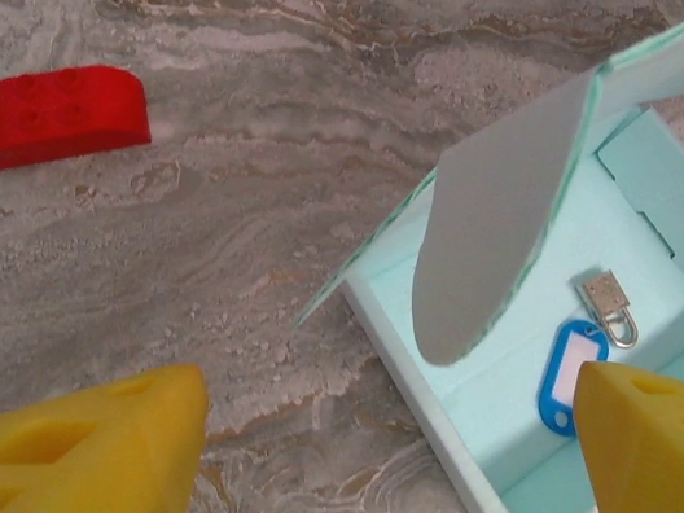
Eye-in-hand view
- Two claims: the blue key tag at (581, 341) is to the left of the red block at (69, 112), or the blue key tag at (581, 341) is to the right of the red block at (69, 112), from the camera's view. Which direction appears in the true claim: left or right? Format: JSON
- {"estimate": "right"}
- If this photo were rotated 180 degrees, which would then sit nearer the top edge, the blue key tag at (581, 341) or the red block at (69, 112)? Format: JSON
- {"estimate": "the blue key tag"}
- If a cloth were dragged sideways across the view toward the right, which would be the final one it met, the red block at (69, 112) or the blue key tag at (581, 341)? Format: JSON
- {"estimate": "the blue key tag"}
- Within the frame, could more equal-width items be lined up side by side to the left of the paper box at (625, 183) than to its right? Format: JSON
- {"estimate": "yes"}
